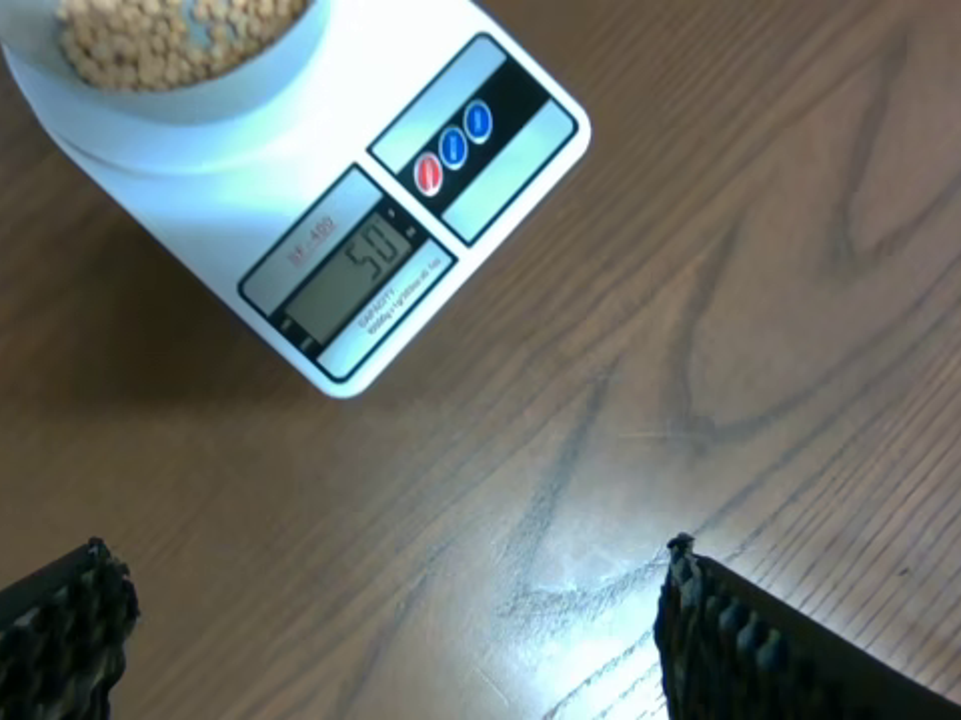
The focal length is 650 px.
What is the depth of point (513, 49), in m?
0.256
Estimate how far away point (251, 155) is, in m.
0.240
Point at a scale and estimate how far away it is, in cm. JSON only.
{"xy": [335, 199], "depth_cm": 25.0}
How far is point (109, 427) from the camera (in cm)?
26.5
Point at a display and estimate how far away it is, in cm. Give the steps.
Location: (375, 251)
Endpoints: (303, 327), (394, 229)
Size in the image = √((394 - 303)² + (327 - 229)²) = 134 px
Actual size ≈ 5.2 cm
Depth = focal length · actual size / size in the image = 650 · 5.2 / 134 = 25.2 cm
